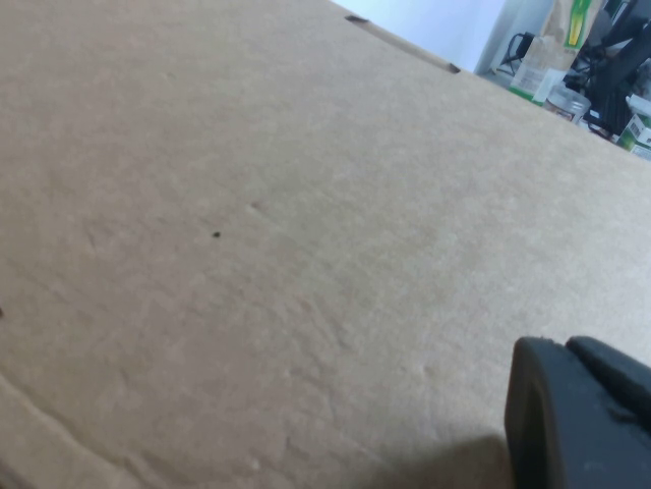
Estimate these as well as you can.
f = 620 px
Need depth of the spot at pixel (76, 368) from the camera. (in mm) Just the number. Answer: 112
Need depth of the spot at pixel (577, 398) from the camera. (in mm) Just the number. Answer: 91
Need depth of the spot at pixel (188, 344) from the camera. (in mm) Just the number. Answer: 121
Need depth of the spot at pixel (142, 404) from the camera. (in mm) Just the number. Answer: 109
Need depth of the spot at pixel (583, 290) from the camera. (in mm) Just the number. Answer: 168
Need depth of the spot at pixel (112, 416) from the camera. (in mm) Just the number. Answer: 106
